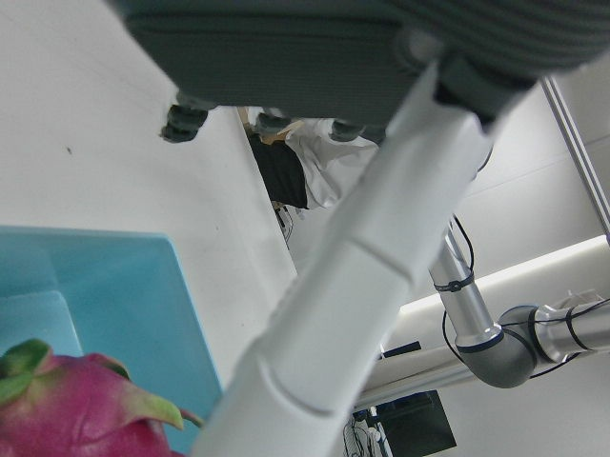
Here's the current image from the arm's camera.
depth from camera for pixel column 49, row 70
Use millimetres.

about 464 mm

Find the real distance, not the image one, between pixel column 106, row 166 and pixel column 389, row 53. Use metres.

about 0.491 m

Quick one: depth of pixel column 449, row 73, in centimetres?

about 7.4 cm

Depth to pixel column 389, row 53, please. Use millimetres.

about 84 mm

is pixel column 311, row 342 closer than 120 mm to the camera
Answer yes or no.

yes

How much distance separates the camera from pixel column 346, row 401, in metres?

about 0.072 m

